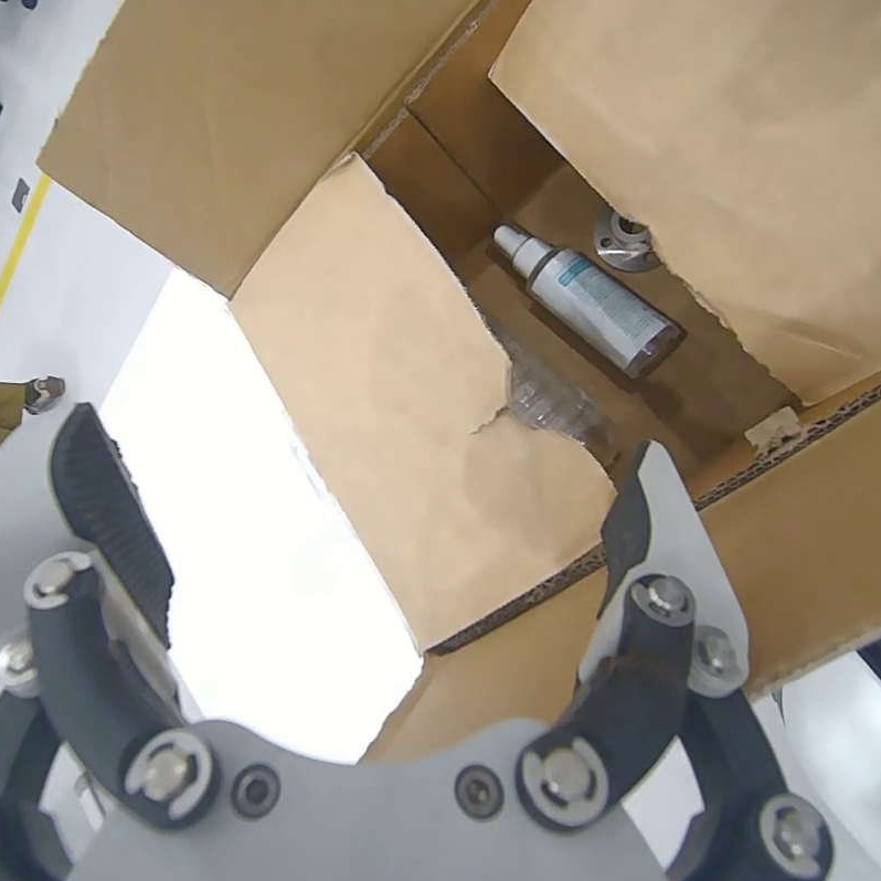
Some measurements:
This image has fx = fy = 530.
Input: Scanning the photo from its right edge to its left, does the centre come before or after the grey spray bottle at (587,301)?
Output: After.
Input: To shove the grey spray bottle at (587,301) toward the middle of the image, which side of it do you press on, right or left?
Output: Right.
